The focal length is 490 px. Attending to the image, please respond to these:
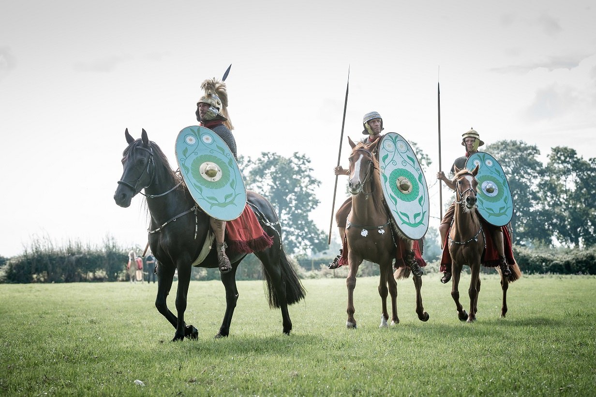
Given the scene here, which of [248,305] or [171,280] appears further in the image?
[248,305]

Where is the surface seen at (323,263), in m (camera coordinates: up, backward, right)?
(-6.53, -49.00, 2.55)

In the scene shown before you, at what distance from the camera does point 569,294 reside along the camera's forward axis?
15.7 m

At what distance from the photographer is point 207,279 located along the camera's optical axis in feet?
108

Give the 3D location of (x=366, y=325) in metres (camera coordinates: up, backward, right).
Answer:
(-2.41, -9.28, 1.30)

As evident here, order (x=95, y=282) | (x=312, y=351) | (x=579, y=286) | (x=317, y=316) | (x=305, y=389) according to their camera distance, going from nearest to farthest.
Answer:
(x=305, y=389) → (x=312, y=351) → (x=317, y=316) → (x=579, y=286) → (x=95, y=282)

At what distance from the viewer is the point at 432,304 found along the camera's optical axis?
1384 centimetres

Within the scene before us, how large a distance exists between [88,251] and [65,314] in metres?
23.1

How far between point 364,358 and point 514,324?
4.37 m

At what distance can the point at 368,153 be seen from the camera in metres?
8.77

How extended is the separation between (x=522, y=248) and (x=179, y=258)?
34.7 metres

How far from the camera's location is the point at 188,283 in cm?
738

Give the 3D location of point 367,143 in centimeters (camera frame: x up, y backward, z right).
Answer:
(107, -948, 135)

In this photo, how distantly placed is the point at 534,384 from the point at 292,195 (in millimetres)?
68301

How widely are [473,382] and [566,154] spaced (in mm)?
71382

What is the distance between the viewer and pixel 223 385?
466 cm

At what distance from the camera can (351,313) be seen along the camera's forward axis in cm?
871

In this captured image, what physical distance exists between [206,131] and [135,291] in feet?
47.3

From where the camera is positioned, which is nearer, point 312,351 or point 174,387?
point 174,387

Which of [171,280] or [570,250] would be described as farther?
[570,250]

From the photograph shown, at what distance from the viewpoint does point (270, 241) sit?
27.3 ft

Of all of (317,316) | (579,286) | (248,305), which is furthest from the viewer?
(579,286)

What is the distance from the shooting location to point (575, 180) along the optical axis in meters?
66.3
